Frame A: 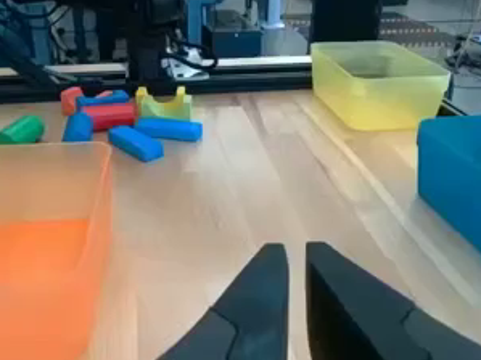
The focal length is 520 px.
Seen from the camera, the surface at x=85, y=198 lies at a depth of 44.0 centimeters.
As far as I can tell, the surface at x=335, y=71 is 65.7 centimeters from the camera.
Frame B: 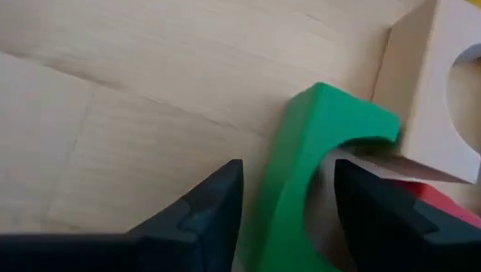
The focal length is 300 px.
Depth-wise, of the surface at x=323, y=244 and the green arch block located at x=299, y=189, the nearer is the green arch block located at x=299, y=189.
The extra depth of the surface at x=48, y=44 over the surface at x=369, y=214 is 3.1 centimeters.
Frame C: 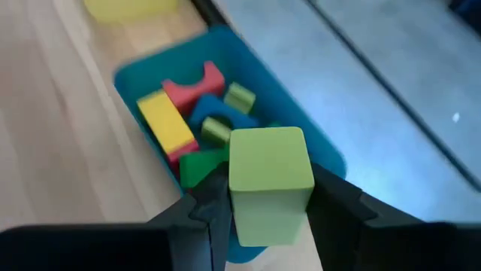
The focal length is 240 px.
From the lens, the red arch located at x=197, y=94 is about 24.9 centimeters away.
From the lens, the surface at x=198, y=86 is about 25.2 centimeters away.
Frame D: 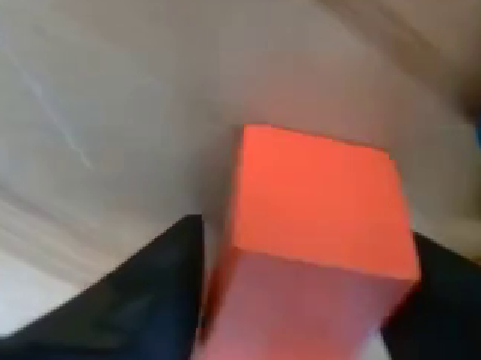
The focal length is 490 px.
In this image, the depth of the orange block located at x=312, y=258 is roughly 7.6 centimeters.
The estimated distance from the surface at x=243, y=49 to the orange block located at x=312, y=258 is 3.9 centimeters.
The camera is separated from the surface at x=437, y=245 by 8.4 centimeters.
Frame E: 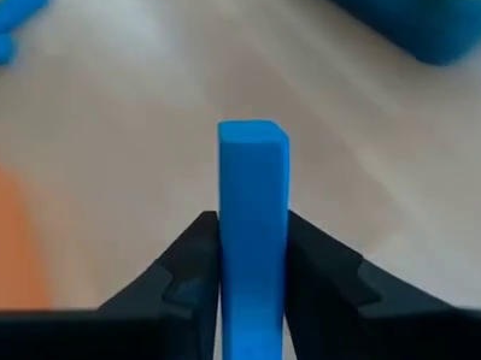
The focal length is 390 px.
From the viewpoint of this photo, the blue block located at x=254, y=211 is 8.5 centimeters away.
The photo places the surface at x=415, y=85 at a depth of 26.2 centimeters.
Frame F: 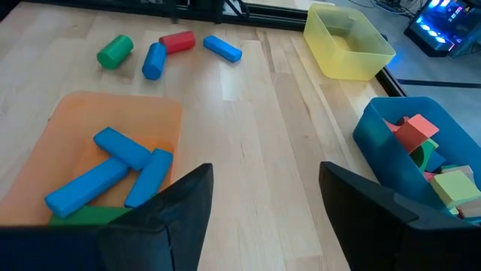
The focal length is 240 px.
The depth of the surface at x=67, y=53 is 39.8 centimeters.
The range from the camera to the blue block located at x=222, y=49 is 45.3 centimeters.
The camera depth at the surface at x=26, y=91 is 33.7 centimeters.
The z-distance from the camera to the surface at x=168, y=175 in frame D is 10.9 centimeters.
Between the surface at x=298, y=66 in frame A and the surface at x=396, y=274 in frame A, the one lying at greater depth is the surface at x=298, y=66 in frame A.
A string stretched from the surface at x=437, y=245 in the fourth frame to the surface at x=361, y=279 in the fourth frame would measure 1.7 centimeters.
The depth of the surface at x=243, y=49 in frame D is 8.7 centimeters.
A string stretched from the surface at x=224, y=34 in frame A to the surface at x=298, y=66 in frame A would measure 170.1 centimeters.
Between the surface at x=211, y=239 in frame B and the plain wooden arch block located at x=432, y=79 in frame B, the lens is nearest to the surface at x=211, y=239 in frame B.
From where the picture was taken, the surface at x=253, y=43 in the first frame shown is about 248.5 centimeters away.
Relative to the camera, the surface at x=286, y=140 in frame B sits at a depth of 10.4 centimeters.
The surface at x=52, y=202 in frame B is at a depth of 11.1 centimeters.
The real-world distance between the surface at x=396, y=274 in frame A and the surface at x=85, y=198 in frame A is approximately 25.8 centimeters.
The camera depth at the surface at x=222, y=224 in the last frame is 27.2 centimeters.
